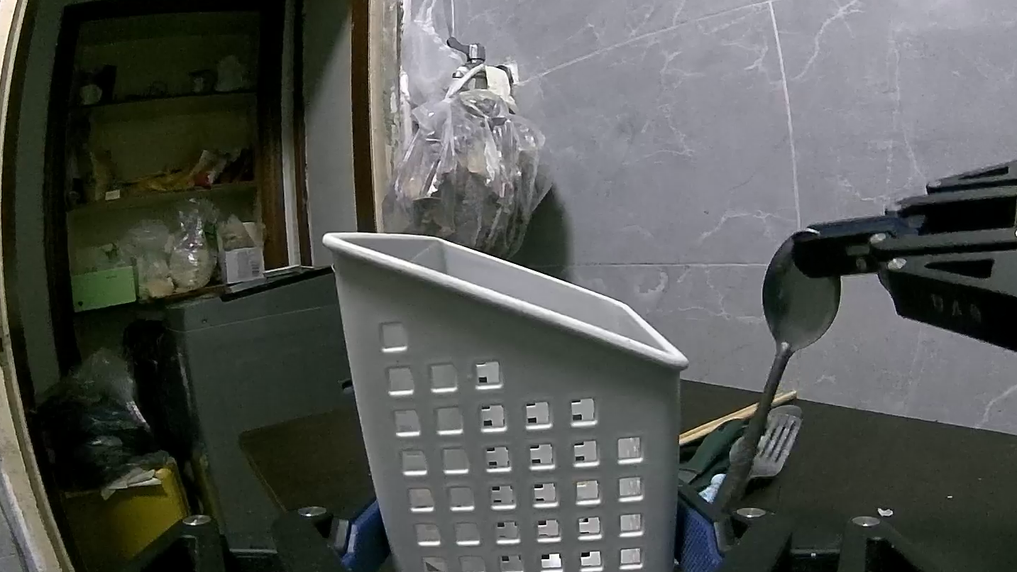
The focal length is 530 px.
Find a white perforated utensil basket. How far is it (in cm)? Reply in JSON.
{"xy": [527, 441], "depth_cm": 10.6}
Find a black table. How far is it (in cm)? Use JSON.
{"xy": [917, 483], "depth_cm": 30.9}
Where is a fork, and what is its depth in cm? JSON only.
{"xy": [776, 444], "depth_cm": 38.5}
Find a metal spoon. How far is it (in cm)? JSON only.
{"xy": [800, 313], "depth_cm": 22.1}
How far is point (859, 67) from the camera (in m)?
0.395
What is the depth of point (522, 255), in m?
0.844
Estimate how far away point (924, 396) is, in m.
0.421
